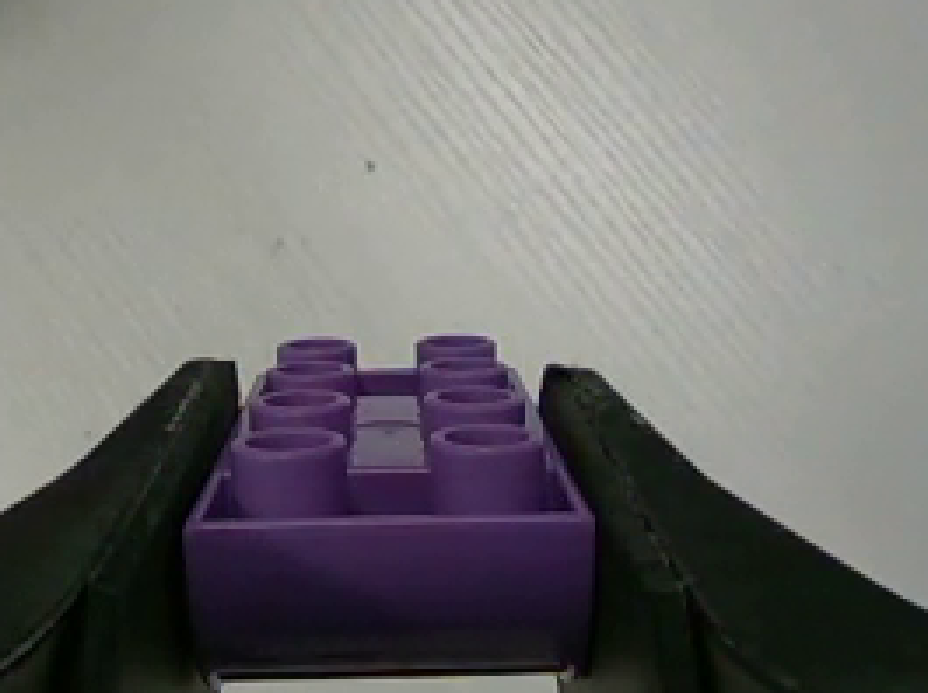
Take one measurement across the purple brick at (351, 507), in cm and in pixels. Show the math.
Physical span: about 3.1 cm
Edges: (193, 510), (582, 504)
Span in the image = sqrt((582 - 193)^2 + (510 - 504)^2) = 389 px
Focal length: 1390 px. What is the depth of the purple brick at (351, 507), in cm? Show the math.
Depth = focal length * physical span / span in the image = 1390 * 3.1 / 389 = 11.1 cm
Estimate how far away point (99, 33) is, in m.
0.389
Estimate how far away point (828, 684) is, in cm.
6.4
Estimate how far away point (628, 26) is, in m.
0.371
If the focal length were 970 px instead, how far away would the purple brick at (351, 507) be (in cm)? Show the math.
Depth = focal length * physical span / span in the image = 970 * 3.1 / 389 = 7.7 cm
